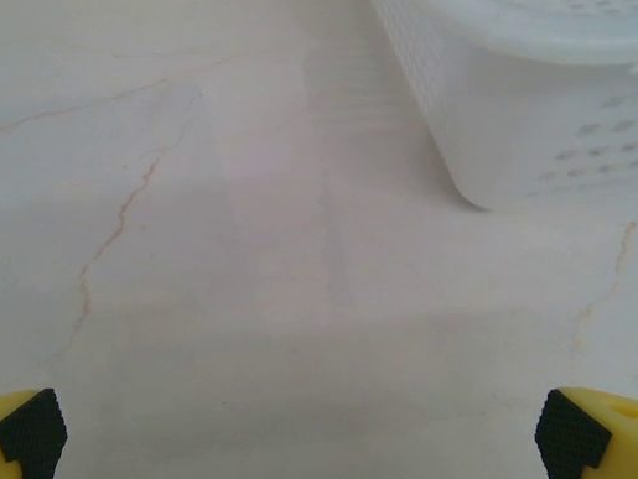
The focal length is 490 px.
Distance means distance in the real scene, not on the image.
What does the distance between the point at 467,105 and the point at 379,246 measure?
0.069 metres

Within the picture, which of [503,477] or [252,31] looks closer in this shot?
[503,477]

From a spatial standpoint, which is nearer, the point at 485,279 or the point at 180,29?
the point at 485,279

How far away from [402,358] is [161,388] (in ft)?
0.275

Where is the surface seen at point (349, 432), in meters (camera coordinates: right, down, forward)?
(0.010, 0.062, 0.156)

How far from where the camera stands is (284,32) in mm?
293

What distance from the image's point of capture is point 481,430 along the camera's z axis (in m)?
0.156

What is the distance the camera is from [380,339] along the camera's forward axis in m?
0.175

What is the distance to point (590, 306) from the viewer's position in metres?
0.180

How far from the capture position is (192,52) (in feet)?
0.937

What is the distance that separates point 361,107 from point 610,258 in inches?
5.13

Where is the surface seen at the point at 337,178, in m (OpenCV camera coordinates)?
(0.008, -0.027, 0.220)

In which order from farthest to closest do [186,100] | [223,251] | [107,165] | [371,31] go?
[371,31] > [186,100] > [107,165] > [223,251]

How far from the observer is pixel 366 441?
0.154 metres

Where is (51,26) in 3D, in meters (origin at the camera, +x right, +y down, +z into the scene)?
(-0.180, -0.143, 0.313)

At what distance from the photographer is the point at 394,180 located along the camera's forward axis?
21.9cm

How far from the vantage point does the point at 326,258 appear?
0.196m

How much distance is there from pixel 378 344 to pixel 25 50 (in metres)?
0.291

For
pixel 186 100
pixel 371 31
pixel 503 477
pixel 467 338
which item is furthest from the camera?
pixel 371 31

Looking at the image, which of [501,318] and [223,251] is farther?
[223,251]

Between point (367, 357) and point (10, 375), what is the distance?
0.423 feet

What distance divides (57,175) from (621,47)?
228mm

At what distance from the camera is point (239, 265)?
0.640 ft
